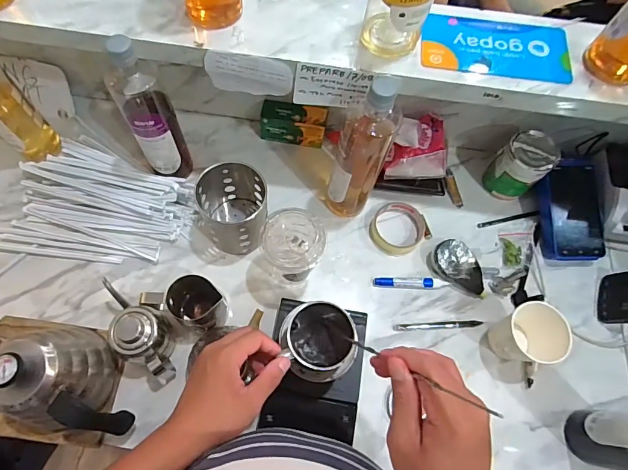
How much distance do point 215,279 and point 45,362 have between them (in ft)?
0.84

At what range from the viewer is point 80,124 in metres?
0.71

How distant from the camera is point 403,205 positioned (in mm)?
690

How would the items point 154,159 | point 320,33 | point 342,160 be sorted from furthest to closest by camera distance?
point 154,159, point 342,160, point 320,33

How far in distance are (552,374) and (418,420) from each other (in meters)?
0.40

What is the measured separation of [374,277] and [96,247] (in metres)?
0.45

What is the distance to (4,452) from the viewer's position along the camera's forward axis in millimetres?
1075

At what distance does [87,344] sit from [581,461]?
68.4 centimetres

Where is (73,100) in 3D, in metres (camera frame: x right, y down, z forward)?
(-0.446, -0.251, 0.712)

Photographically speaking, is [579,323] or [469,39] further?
[579,323]

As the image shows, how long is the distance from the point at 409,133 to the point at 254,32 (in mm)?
295

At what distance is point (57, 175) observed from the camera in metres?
0.65

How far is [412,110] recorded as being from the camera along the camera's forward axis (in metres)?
0.66

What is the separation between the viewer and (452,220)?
0.70 metres

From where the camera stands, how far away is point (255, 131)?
2.457 ft

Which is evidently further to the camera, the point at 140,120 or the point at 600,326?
the point at 600,326

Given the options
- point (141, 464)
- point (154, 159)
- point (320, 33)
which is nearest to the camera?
point (141, 464)

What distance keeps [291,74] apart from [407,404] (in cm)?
39.6

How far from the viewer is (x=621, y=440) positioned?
1.592 ft

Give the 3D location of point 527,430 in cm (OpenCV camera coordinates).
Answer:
(29.3, 27.1, 57.8)

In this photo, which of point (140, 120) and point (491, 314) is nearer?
point (140, 120)

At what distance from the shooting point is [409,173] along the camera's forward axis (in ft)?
2.21

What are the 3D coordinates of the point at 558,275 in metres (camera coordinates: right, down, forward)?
(0.392, 0.065, 0.678)
